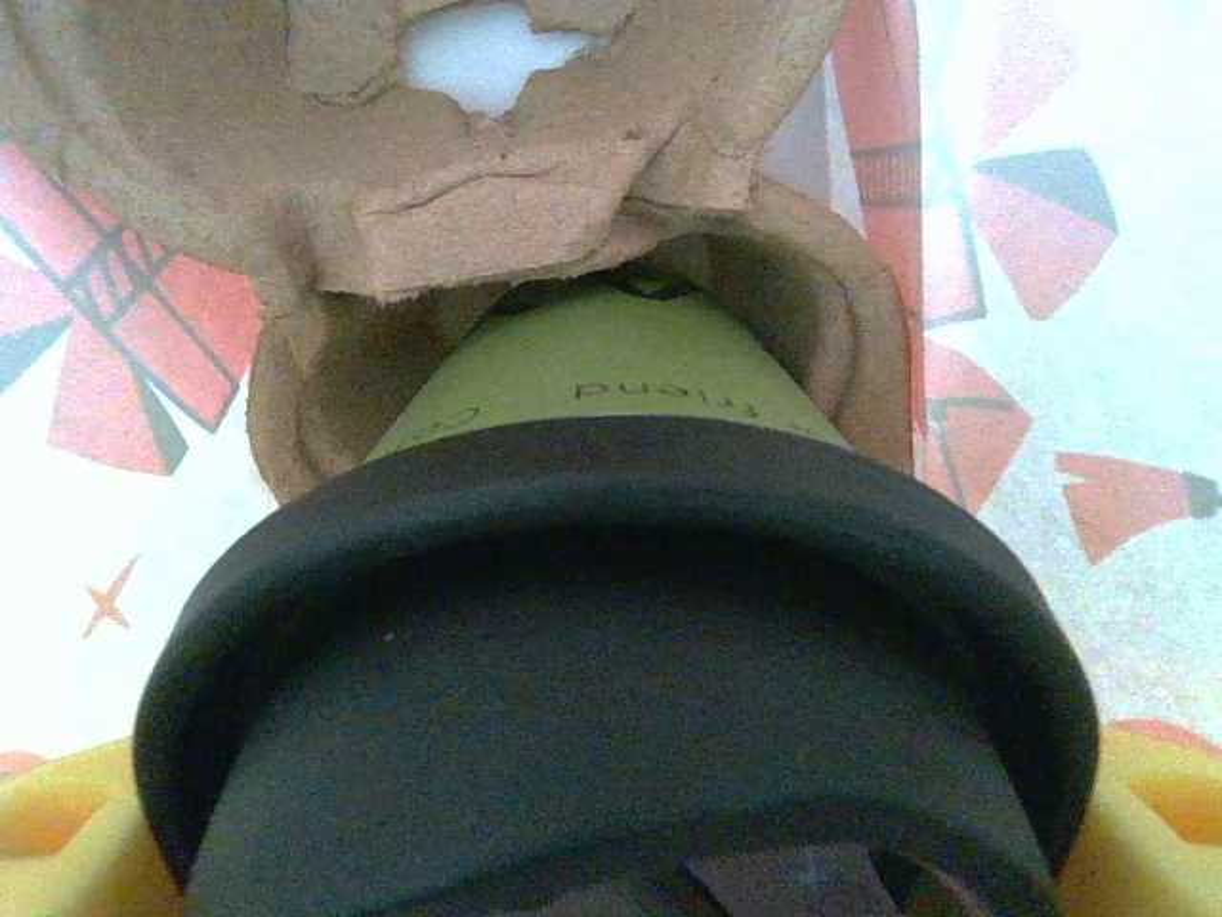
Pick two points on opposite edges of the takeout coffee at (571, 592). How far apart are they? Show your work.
True span: about 7.3 cm
Endpoints: (194, 592), (1039, 594)
Span in the image = sqrt((1039 - 194)^2 + (594 - 592)^2) = 845 px
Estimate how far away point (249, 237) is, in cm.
10.1
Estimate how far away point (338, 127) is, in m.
0.12
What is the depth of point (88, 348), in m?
0.16
